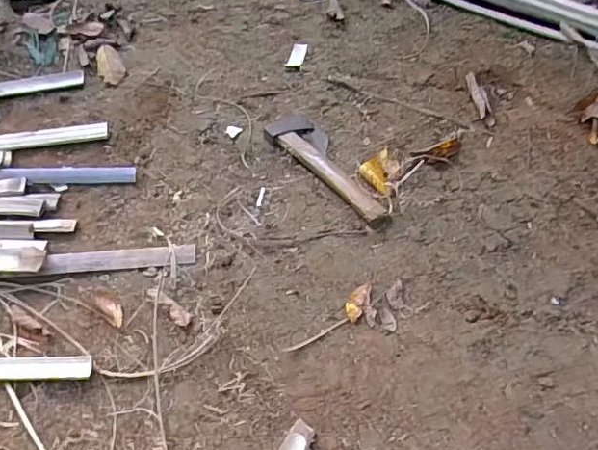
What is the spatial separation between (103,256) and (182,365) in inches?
8.95

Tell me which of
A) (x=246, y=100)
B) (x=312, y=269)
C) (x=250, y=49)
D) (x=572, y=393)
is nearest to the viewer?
(x=572, y=393)

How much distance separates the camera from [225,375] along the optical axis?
70.5 cm

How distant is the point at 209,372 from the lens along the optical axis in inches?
27.87

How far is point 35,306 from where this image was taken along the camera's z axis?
779mm

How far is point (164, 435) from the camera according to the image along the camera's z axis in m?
0.656

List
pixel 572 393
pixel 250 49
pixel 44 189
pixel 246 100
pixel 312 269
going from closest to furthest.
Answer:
1. pixel 572 393
2. pixel 312 269
3. pixel 44 189
4. pixel 246 100
5. pixel 250 49

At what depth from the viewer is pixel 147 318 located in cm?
75.9

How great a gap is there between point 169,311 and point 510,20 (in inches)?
36.52

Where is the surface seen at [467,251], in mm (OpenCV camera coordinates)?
(246, 39, 806)

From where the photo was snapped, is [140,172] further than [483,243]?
Yes

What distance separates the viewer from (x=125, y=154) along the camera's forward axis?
0.958 m

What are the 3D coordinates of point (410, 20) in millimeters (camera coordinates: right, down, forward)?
(238, -435, 1176)

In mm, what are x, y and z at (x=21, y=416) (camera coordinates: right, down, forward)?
(-343, 237, 683)

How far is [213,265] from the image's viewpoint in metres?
0.810

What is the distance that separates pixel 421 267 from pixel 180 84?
0.591 metres

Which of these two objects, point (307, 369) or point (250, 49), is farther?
point (250, 49)

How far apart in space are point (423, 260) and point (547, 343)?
0.195 m

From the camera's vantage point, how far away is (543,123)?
0.955m

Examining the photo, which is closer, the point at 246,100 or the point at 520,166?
the point at 520,166

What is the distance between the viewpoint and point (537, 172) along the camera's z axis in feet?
2.925

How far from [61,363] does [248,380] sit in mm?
248

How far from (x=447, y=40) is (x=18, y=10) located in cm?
94.9
